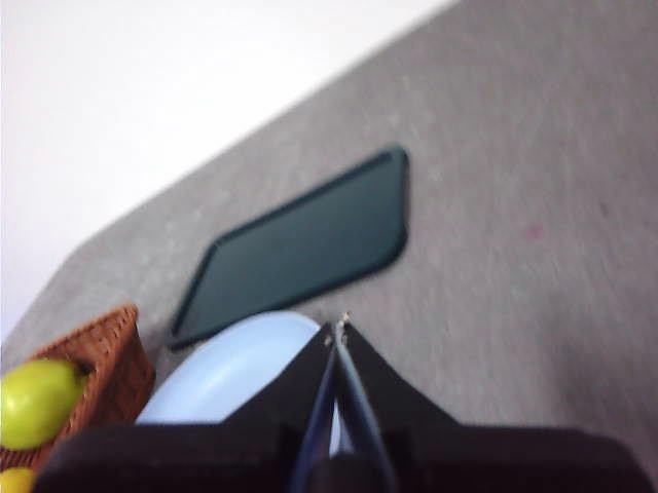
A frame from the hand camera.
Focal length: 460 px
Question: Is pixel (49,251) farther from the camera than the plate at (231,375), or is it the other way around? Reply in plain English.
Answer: It would be pixel (49,251).

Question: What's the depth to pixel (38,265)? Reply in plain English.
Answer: Estimated at 1095 millimeters.

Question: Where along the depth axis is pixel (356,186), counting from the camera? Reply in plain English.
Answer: I'd say 441 millimeters.

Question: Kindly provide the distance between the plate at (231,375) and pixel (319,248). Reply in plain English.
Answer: Roughly 127 millimeters in a straight line.

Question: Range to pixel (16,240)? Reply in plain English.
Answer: Roughly 1047 millimeters from the viewpoint.

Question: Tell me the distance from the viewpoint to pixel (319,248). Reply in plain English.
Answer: Maybe 405 millimeters.

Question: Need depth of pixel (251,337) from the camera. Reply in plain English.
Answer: The camera is 354 millimeters from pixel (251,337).

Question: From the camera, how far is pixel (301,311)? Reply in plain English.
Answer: I'd say 369 millimeters.

